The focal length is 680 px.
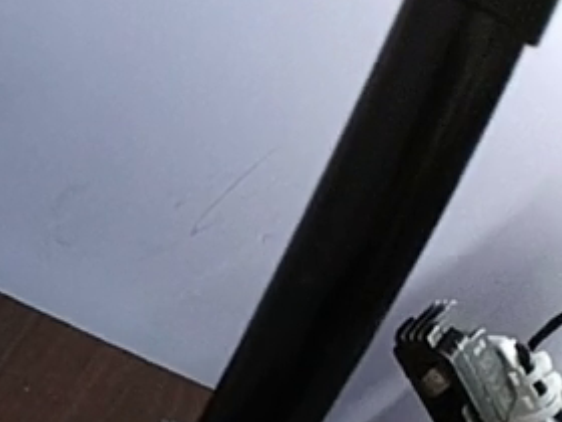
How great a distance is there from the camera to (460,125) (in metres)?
0.086

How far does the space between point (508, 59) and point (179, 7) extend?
2.001ft

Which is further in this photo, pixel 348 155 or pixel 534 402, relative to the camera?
pixel 534 402

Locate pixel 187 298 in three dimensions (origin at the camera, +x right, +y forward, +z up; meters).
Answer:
(-0.102, 0.732, -0.096)

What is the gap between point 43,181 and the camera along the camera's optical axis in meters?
0.704

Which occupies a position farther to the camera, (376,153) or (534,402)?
(534,402)

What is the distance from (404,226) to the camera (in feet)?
0.296

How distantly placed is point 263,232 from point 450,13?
2.067 ft

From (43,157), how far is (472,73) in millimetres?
675

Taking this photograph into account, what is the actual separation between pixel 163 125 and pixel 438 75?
24.41 inches

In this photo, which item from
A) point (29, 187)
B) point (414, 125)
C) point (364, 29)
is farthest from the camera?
point (29, 187)

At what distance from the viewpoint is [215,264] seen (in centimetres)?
72.1

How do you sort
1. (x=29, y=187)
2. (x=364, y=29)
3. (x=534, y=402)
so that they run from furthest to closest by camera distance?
(x=29, y=187), (x=364, y=29), (x=534, y=402)

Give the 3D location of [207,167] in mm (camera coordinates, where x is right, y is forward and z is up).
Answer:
(-75, 693, 45)

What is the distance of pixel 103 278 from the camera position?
2.397 feet

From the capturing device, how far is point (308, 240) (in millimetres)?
95

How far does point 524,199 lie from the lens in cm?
68.8

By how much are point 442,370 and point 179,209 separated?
19.45 inches

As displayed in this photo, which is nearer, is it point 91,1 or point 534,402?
point 534,402

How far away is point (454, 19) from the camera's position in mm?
82

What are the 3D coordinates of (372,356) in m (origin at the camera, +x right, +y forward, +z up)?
(0.102, 0.726, -0.157)

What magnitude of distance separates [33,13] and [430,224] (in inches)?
26.09

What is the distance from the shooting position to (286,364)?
96 mm
